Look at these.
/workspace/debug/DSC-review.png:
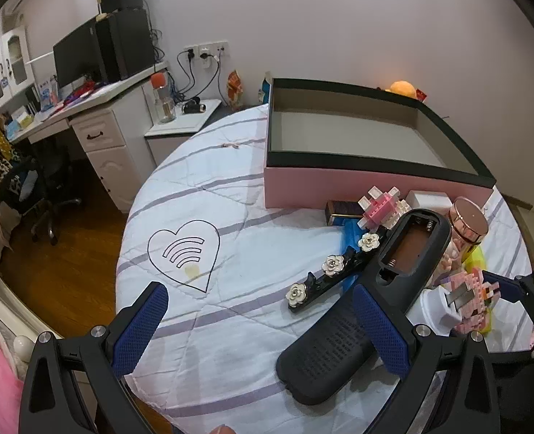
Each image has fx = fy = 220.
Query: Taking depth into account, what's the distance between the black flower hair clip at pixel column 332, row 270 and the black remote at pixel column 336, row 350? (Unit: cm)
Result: 5.7 cm
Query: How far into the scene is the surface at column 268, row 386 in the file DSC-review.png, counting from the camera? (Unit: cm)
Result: 10.7 cm
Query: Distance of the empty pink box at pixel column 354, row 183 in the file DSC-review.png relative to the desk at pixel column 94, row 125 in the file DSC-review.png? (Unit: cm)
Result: 103.4 cm
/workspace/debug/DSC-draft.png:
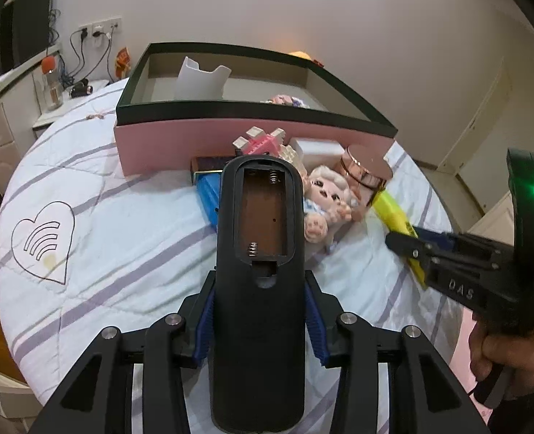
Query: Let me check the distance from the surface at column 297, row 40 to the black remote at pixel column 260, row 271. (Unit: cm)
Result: 130.4 cm
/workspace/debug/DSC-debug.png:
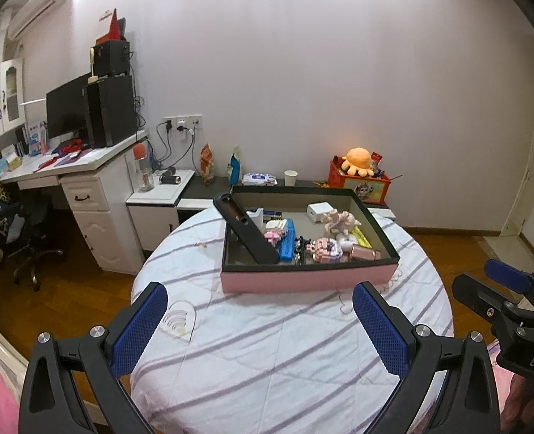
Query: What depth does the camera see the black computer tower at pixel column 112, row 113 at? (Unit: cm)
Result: 84.0 cm
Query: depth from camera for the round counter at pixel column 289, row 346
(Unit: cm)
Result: 25.1 cm
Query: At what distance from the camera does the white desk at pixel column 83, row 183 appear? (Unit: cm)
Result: 77.4 cm
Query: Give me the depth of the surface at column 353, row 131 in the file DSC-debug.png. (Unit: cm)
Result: 120.9 cm
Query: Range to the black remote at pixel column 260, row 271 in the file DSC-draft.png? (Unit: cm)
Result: 9.8 cm
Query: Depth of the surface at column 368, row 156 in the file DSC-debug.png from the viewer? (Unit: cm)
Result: 110.9 cm
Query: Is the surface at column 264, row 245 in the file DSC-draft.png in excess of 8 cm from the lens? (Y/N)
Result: Y
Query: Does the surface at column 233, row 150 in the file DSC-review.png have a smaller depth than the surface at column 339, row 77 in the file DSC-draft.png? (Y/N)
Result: Y
